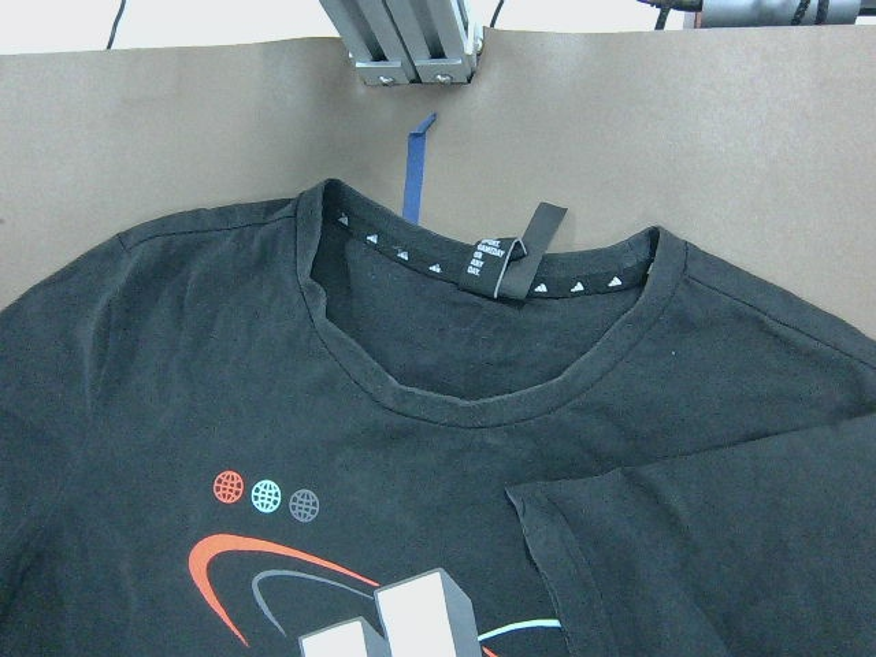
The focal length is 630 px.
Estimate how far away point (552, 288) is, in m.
0.335
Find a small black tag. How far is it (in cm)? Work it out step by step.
Position in the image: (482, 274)
Edge pixels: (472, 291), (508, 239)
Span in the image = √((508 - 472)² + (291 - 239)²) = 63 px
Real span ≈ 3.3 cm
Depth = focal length · real span / span in the image = 630 · 3.3 / 63 = 33.0 cm
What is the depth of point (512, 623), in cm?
32.1
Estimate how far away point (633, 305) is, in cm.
32.9
